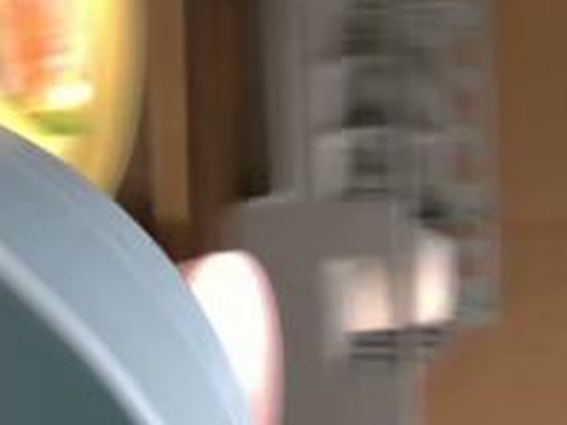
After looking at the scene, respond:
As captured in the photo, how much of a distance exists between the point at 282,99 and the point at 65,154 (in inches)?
8.34

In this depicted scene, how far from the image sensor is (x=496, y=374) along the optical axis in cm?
105.3

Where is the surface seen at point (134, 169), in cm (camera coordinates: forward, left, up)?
(42.0, 6.7, 1.9)

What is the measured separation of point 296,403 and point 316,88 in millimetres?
180

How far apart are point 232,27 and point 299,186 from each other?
10.1 centimetres

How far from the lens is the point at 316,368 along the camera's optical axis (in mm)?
536

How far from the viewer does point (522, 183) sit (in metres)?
1.048

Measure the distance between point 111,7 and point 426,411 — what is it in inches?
31.63

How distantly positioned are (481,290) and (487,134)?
179 mm

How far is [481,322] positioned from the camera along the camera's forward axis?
105.5 cm

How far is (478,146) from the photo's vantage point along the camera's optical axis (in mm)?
1024

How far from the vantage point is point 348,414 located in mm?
531

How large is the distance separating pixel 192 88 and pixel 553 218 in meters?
0.647

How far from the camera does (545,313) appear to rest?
1040 mm

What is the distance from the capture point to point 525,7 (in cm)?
104.8

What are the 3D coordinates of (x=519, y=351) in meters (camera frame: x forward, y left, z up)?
(1.046, -0.261, -0.155)

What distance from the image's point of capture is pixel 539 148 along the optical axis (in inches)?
41.06

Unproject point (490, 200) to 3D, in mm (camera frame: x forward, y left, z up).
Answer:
(1042, -226, 12)
